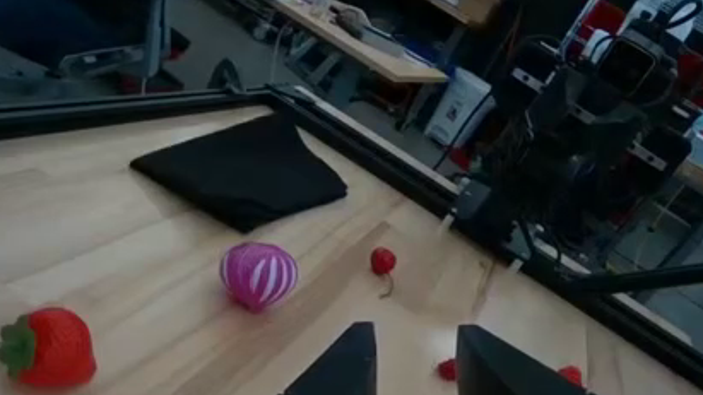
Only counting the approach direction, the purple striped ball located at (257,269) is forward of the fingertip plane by 26 cm.
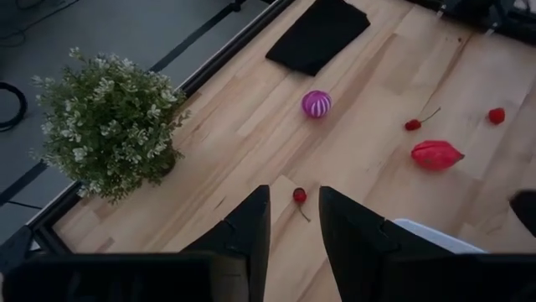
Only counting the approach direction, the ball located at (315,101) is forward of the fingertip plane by 38 cm.
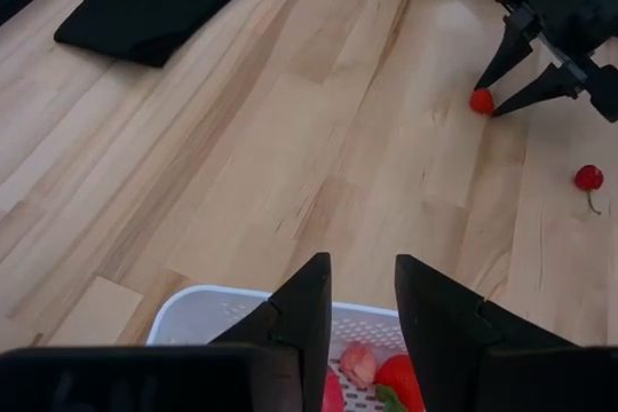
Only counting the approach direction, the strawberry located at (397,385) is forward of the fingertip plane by 10 cm.
